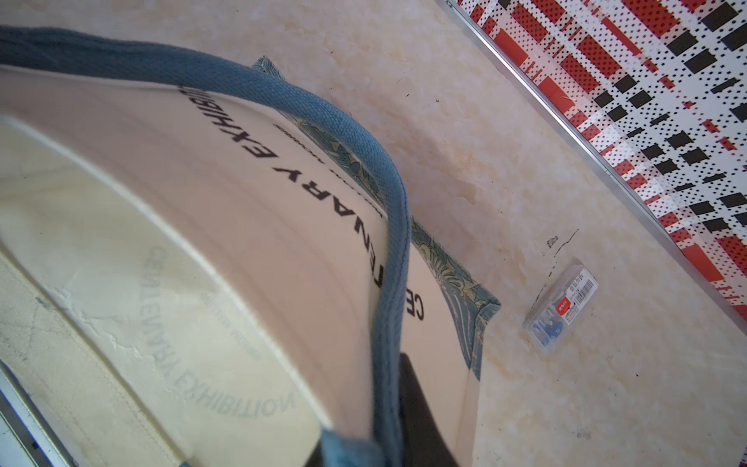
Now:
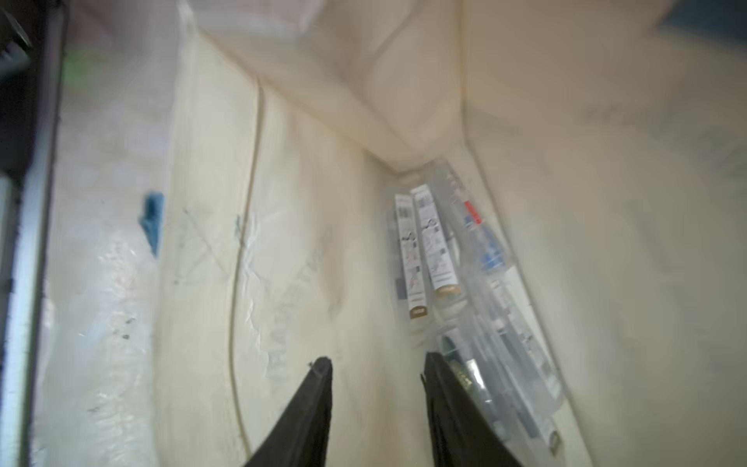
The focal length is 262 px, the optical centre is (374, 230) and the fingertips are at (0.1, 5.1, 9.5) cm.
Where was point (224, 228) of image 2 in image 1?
[33, 310]
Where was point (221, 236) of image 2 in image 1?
[35, 316]
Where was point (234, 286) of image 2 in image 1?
[81, 335]
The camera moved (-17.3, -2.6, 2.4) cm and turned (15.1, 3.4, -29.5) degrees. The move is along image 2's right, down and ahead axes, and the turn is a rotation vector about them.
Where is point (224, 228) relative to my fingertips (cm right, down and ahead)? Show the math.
In image 1: (33, 310)
Lens distortion: small
With the camera's turn undone = (33, 310) rotated by (-15.1, -3.4, 29.5) degrees = (-35, 185)
Shift in x = -35 - 224 = -259 px
Pixels from centre = -35 - 374 = -409 px
Depth = (focal length × move right - pixels from centre × move ahead) / shift = (262 × (-17.3) - (-409) × 2.4) / (-259) = (-4532.6 - (-981.6)) / (-259) = -3551 / (-259) = 13.7 cm
Right of the camera = (x - centre x) × depth / focal length = (224 - 374) × 13.7 / 262 = -7.8 cm
Down from the camera = (y - centre y) × depth / focal length = (228 - 230) × 13.7 / 262 = -0.1 cm
Offset = (right, down, depth) - fingertips = (-7.8, -0.1, 13.7) - (0.1, 5.1, 9.5) = (-7.9, -5.2, 4.2) cm
Between the fingers? no
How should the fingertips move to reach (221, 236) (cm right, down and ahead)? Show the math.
In image 1: (35, 316)
Lens distortion: small
With the camera's turn undone = (35, 316) rotated by (-15.1, -3.4, 29.5) degrees = (-39, 192)
Shift in x = -39 - 221 = -260 px
Pixels from centre = -39 - 374 = -413 px
Depth = (focal length × move right - pixels from centre × move ahead) / shift = (262 × (-17.3) - (-413) × 2.4) / (-260) = (-4532.6 - (-991.2)) / (-260) = -3541.4 / (-260) = 13.6 cm
Right of the camera = (x - centre x) × depth / focal length = (221 - 374) × 13.6 / 262 = -7.9 cm
Down from the camera = (y - centre y) × depth / focal length = (236 - 230) × 13.6 / 262 = 0.3 cm
Offset = (right, down, depth) - fingertips = (-7.9, 0.3, 13.6) - (0.1, 5.1, 9.5) = (-8.0, -4.8, 4.1) cm
Between the fingers? no
